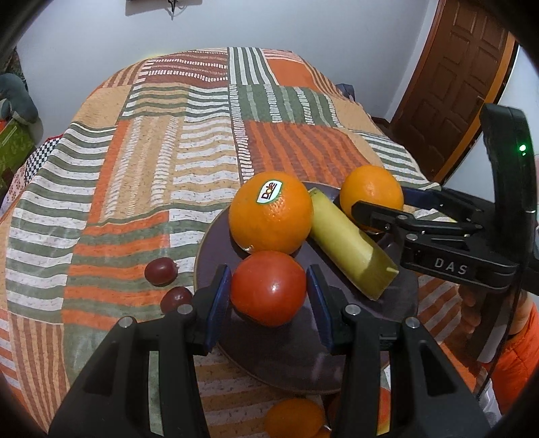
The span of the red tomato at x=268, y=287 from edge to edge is 4.4 cm.
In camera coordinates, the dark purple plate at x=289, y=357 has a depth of 11.9 cm.
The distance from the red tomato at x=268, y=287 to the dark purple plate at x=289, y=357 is 6.2 cm.
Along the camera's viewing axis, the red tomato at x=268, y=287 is 10.5 cm out.
